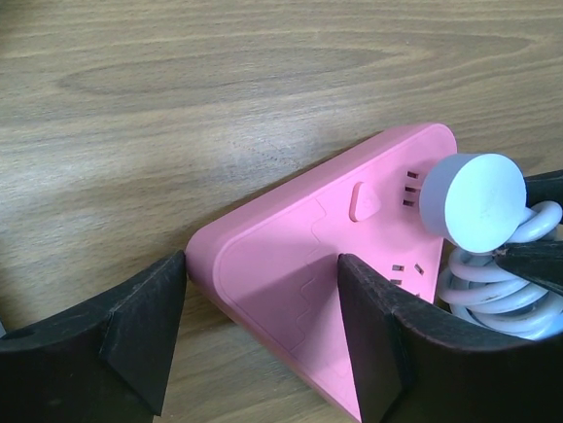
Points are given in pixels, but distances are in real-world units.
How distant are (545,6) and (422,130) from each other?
0.495 feet

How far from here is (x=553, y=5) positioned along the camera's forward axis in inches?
9.47

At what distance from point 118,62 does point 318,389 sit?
0.16 meters

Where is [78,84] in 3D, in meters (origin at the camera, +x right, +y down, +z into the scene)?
(-0.083, -0.052, 0.153)

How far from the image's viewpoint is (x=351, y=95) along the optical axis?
195mm

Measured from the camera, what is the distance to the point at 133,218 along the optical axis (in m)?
0.16

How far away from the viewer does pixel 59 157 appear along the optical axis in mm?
152

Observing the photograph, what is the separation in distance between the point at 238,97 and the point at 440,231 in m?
0.10

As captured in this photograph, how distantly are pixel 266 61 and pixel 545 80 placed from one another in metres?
0.18

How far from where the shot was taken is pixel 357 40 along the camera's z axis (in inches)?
7.69

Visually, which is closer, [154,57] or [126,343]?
[126,343]

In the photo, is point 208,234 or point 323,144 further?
point 323,144

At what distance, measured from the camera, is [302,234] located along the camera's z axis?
14.1 centimetres

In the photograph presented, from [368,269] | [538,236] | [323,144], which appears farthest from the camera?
[323,144]

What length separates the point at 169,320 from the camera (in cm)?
12.6

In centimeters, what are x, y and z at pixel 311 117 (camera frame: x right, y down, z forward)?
(1.5, -4.6, 18.8)

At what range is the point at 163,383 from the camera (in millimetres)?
119

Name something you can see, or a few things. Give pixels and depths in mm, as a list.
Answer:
- plug (474, 199): 135 mm
- strip (284, 263): 137 mm
